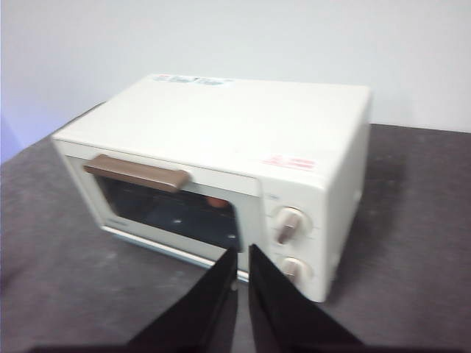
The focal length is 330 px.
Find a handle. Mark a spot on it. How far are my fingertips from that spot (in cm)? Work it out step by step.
Where the fingertips would meet: at (244, 255), depth: about 12.3 cm
Handle: at (157, 178), depth: about 34.7 cm
Ahead = object depth - fingertip depth = 34.7 - 12.3 = 22.4 cm
Right of the fingertips: about -8.8 cm
Down from the fingertips: about -2.7 cm
Total distance = sqrt(ahead^2 + right^2 + down^2) = sqrt(22.4^2 + (-8.8)^2 + (-2.7)^2) = 24.2 cm
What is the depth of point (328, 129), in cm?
35.0
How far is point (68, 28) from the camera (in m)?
0.887
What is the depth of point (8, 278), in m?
0.514
